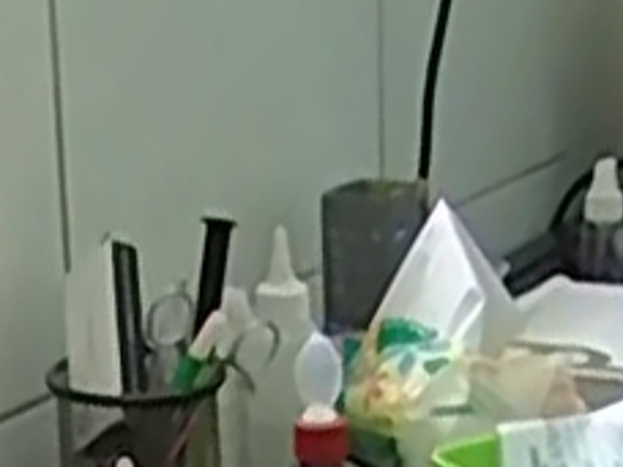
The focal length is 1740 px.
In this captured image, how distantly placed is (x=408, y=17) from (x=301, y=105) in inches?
8.17

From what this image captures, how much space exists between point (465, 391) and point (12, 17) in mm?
328

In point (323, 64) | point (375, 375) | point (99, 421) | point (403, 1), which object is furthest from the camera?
point (403, 1)

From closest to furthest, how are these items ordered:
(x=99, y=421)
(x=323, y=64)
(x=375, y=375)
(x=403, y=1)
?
1. (x=99, y=421)
2. (x=375, y=375)
3. (x=323, y=64)
4. (x=403, y=1)

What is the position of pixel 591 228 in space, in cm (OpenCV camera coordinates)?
(22.1, -0.4, 138.3)

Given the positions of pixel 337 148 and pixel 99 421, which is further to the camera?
pixel 337 148

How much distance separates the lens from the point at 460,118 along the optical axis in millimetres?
1999

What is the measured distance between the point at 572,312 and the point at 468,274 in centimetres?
36.4

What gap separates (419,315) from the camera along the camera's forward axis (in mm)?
989

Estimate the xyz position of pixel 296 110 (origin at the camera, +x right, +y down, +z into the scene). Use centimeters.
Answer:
(-1.0, -8.0, 114.8)

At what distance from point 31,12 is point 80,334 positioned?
0.197 m

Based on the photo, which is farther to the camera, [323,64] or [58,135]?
[323,64]

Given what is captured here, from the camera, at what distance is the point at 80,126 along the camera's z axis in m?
0.969

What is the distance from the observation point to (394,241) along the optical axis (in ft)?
3.650

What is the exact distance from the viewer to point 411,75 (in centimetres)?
133.9

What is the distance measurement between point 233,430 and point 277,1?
279mm

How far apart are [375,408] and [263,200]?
21.9 centimetres

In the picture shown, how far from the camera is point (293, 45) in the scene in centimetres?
110.2

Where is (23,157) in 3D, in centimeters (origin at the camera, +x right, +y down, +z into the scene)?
(-16.7, -4.4, 100.5)

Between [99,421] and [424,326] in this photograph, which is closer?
[99,421]

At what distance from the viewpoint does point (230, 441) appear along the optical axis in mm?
956

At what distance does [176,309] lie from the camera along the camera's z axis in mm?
860

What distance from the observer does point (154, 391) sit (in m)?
0.858
